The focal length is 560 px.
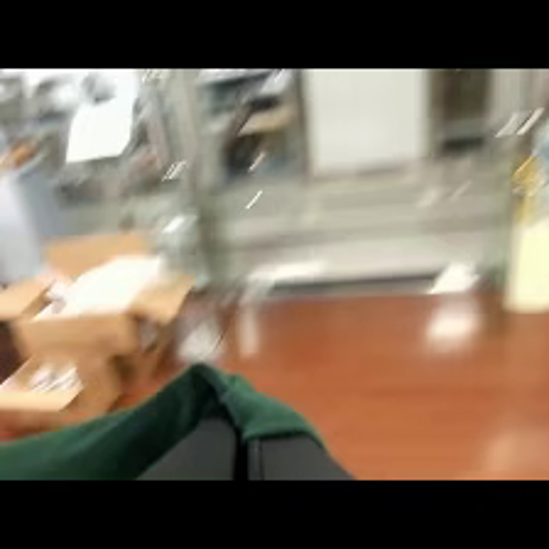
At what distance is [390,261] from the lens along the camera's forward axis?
2.988m

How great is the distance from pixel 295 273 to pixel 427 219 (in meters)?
0.742

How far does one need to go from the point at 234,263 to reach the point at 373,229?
0.773 m

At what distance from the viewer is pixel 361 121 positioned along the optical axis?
2.932 m

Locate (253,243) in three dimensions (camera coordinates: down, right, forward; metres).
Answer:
(-0.338, 0.085, 3.074)

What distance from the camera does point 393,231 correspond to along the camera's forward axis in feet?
9.583

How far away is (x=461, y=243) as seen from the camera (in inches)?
112.66

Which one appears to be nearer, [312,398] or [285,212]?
[312,398]

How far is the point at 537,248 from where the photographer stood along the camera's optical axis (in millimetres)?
2458

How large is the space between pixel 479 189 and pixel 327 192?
0.730 metres

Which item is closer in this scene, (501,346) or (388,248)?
(501,346)

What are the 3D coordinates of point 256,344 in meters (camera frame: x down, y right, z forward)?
(0.174, 0.081, 2.511)

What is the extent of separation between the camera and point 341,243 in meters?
2.996

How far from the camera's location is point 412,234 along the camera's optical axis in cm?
290.3

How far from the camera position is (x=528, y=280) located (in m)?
2.535

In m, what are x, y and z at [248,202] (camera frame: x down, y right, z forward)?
(-0.551, 0.057, 2.993)

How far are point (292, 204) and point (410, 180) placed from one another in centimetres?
60.2

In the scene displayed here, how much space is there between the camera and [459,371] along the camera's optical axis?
212.0 cm

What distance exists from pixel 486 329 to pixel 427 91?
4.071 feet

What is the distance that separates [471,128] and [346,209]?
713mm

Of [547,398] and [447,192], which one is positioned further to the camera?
[447,192]
